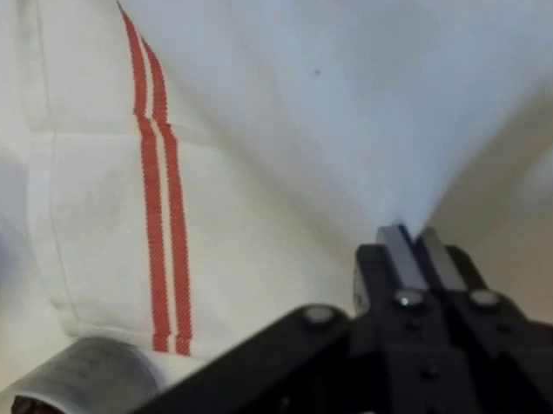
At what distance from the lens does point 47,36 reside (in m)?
0.36

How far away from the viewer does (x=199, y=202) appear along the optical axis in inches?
14.53

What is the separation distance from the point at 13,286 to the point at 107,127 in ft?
0.41

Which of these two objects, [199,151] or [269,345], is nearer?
[269,345]

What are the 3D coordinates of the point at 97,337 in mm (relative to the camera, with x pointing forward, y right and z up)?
(402, -111, -82)

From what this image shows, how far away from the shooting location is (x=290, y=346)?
4.38 inches

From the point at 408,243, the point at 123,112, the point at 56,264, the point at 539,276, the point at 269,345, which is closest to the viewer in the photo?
the point at 269,345

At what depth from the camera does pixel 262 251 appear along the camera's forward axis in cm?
36.7

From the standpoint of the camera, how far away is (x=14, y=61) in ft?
1.22

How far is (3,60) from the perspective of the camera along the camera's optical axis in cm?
37.3

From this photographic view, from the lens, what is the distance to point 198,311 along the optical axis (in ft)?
1.27

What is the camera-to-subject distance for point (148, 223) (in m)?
0.38

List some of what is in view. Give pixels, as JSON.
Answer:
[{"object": "towel", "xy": [384, 15]}]

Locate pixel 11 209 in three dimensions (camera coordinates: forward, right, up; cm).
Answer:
(39.7, -16.3, -0.1)

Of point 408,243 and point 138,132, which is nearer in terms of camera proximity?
point 408,243

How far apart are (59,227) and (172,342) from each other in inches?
3.87

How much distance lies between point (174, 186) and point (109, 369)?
4.37 inches

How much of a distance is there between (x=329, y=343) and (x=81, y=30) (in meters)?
0.30
